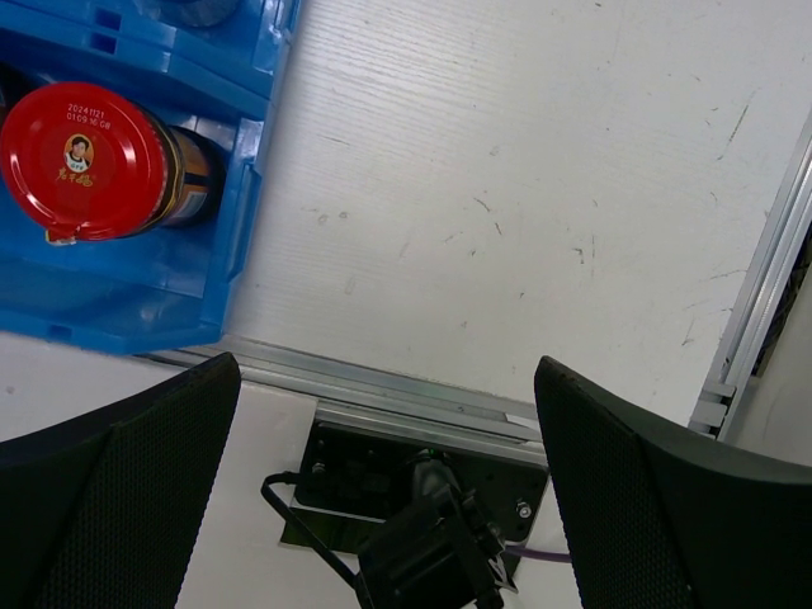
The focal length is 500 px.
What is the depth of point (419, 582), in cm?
26.4
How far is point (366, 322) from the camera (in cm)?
37.5
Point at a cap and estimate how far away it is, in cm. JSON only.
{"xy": [83, 157], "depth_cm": 20.6}
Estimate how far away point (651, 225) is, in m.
0.385
